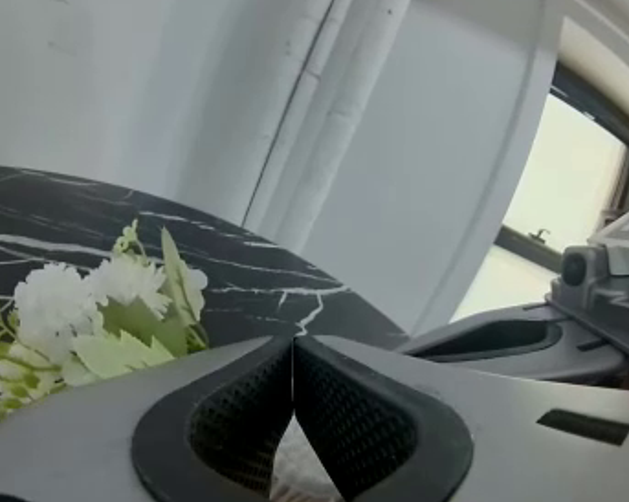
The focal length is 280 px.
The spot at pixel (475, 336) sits 133 millimetres from the camera.
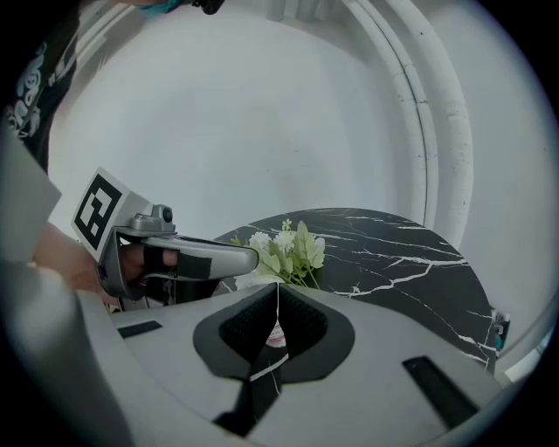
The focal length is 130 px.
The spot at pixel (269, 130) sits 544 millimetres from the camera.
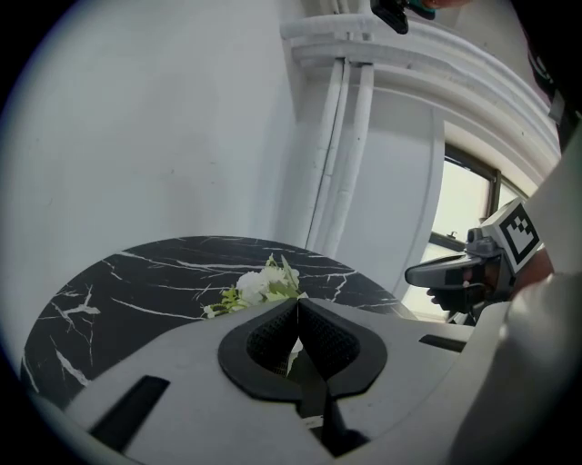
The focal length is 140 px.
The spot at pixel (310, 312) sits 88 millimetres from the camera.
